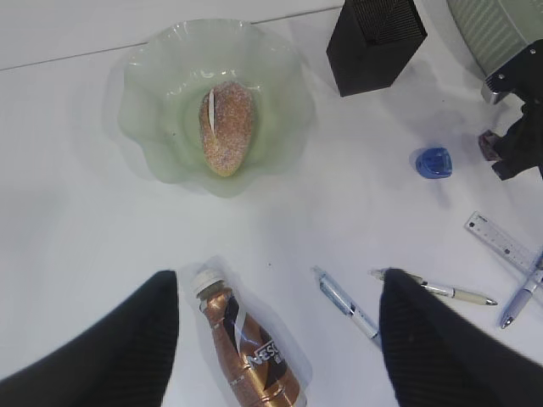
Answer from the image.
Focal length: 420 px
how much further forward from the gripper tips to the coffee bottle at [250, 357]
209 mm
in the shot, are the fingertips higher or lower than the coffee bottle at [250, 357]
higher
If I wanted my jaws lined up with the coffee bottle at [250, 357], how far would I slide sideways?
24 mm to the left
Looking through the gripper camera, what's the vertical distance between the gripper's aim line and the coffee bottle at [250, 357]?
216 mm down
